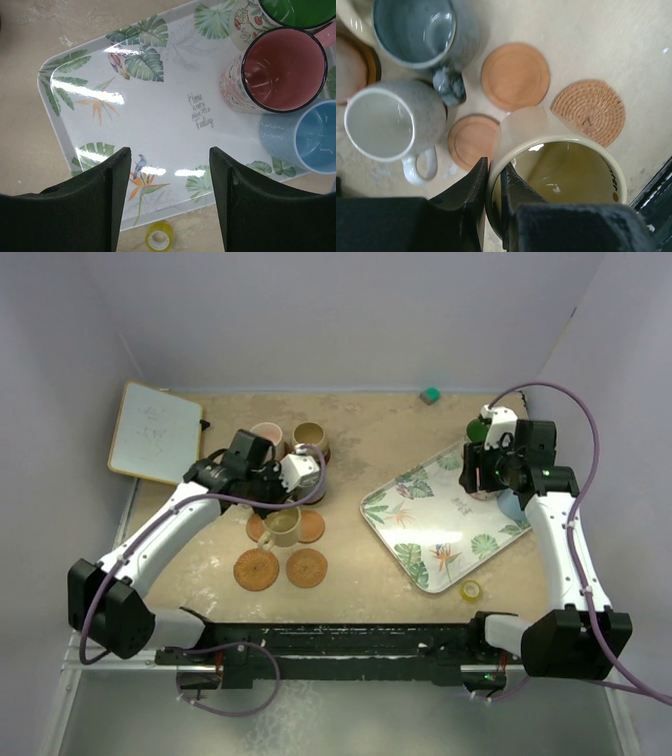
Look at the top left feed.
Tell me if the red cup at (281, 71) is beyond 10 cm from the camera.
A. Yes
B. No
A
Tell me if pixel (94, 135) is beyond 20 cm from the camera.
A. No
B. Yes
B
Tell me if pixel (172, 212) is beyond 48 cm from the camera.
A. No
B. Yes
A
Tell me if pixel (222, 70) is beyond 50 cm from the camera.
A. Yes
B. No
B
